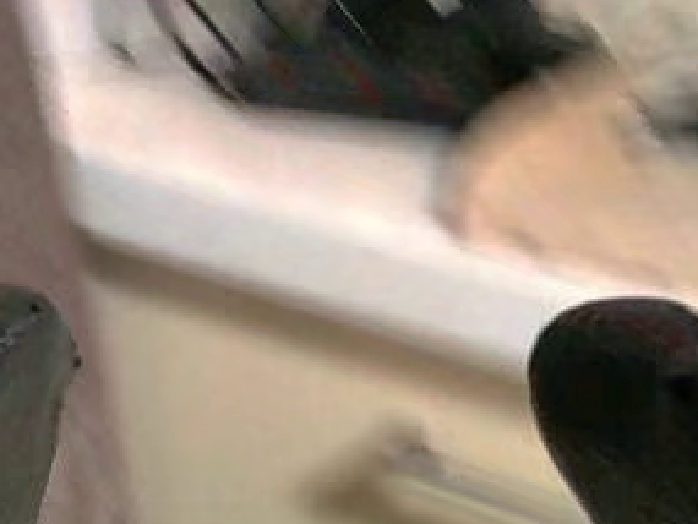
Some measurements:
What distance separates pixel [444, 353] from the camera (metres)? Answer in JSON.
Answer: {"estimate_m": 0.392}
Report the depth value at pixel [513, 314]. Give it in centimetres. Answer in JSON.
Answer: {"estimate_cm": 38.1}
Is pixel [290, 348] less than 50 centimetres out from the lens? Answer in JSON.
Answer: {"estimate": true}
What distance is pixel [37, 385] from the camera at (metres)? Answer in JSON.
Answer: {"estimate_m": 0.090}
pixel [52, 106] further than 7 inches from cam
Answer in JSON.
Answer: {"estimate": true}
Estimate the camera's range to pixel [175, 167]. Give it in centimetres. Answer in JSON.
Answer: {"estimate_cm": 39.5}
